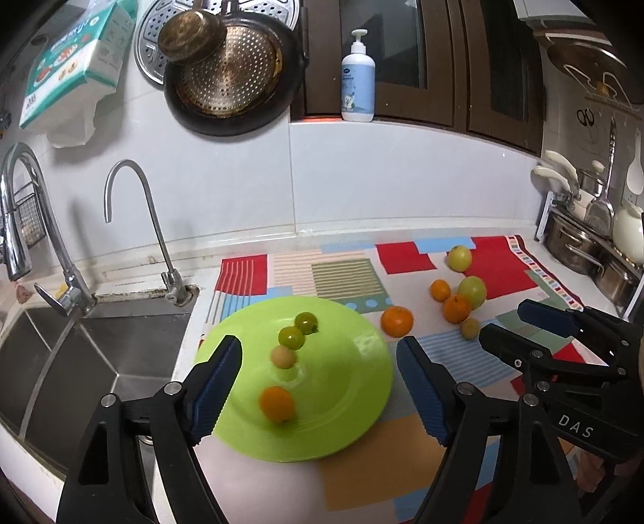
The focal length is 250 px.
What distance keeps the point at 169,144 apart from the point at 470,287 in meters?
0.540

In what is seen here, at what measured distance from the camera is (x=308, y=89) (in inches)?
14.67

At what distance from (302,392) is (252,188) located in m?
0.335

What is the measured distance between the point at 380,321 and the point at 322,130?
316 millimetres

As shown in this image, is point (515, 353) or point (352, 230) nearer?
point (515, 353)

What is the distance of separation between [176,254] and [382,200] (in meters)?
0.421

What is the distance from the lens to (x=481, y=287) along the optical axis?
1.018ft

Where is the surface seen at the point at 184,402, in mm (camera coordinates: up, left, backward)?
(-43, 45, -67)

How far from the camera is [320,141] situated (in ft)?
1.232

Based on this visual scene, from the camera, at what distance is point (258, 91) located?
278mm

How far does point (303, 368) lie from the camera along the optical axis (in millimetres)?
262

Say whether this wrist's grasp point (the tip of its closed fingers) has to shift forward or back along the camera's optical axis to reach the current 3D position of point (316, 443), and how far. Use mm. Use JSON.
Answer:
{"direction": "forward", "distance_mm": 48}

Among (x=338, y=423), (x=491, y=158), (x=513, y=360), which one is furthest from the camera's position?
(x=491, y=158)

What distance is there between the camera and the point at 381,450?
181 mm

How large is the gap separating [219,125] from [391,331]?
15.21 inches

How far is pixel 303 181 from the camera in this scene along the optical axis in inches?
16.21

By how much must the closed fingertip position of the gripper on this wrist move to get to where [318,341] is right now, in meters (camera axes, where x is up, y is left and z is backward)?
(-0.047, 0.000, -0.163)

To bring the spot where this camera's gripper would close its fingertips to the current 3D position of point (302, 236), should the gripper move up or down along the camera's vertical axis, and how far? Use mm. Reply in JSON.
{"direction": "up", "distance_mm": 106}

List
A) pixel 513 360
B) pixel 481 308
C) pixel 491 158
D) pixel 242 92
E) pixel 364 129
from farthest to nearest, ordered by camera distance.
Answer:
1. pixel 491 158
2. pixel 364 129
3. pixel 481 308
4. pixel 242 92
5. pixel 513 360

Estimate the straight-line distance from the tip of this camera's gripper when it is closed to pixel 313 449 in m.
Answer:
0.124

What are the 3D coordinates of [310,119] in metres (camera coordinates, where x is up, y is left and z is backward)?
(0.278, 0.016, -0.382)

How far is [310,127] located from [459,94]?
379mm

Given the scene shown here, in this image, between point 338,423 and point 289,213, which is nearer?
point 338,423

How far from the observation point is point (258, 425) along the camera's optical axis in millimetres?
197

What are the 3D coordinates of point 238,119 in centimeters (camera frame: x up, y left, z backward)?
(23.4, 12.2, -30.7)

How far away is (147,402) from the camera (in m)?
0.062

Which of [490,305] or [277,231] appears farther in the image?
[277,231]
